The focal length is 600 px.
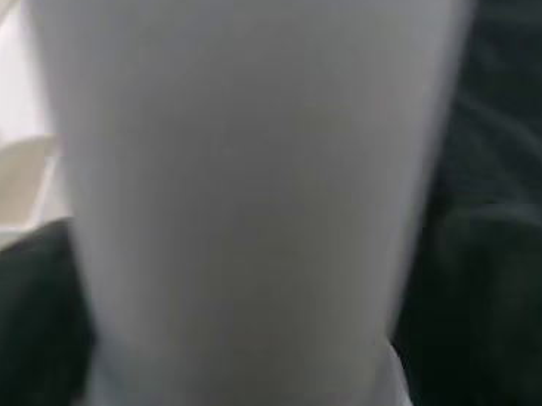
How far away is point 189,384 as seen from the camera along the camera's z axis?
2.53 inches

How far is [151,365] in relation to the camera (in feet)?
0.214

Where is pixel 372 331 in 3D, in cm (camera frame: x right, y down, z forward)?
(1.1, 1.4, 6.6)

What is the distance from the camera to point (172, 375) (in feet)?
0.211

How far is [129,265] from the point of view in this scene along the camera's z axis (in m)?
0.060

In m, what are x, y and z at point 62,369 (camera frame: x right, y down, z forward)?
(-0.023, 0.018, 0.065)

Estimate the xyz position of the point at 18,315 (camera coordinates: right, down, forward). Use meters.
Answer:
(-0.027, 0.012, 0.063)

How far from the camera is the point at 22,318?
6.3 cm

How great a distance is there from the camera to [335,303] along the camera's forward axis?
2.38 inches

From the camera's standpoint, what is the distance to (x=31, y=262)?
6.9 cm

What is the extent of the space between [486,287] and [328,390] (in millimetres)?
25

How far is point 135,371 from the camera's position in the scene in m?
0.067

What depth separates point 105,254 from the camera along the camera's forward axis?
0.062 metres
